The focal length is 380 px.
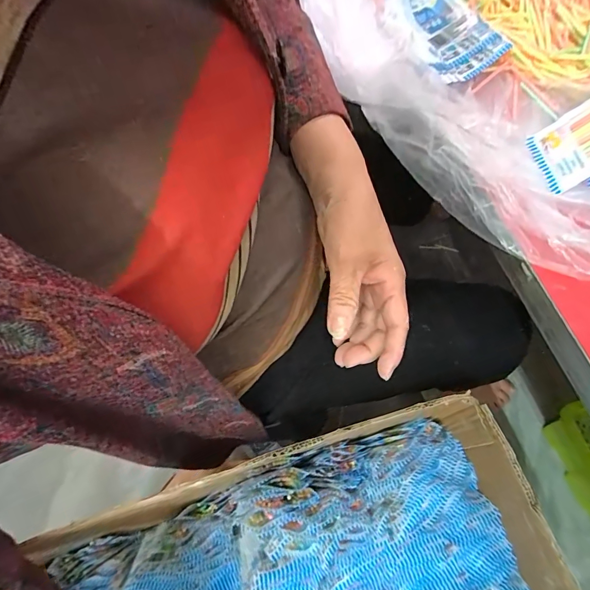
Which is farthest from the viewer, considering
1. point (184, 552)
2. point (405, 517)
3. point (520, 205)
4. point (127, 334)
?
point (184, 552)

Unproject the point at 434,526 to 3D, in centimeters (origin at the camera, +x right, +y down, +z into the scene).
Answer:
(14.8, 24.4, 36.6)

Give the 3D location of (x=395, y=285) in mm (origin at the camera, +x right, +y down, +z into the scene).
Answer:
(77, -6, 284)

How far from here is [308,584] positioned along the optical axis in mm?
361

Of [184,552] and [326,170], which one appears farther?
[184,552]

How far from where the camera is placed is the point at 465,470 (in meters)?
0.397

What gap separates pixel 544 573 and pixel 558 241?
0.984 feet

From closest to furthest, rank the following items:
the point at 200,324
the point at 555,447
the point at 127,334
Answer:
the point at 127,334, the point at 200,324, the point at 555,447

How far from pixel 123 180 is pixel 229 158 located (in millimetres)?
68

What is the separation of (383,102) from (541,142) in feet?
0.491

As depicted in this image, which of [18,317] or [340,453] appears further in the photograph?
[340,453]

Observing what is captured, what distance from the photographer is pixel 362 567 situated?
36.0 cm

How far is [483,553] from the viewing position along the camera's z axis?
1.173ft

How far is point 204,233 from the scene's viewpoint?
0.693ft

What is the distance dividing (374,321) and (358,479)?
20.1cm

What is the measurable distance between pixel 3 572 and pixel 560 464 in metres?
0.961

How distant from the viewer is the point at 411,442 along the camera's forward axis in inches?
16.48

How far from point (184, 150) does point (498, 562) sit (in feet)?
1.522

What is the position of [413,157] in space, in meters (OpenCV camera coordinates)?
(0.108, -0.119, 0.349)

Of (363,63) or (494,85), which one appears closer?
(494,85)

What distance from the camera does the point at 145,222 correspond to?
0.190 m

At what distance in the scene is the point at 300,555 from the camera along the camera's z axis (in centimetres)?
36.7

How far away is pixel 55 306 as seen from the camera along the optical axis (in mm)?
160
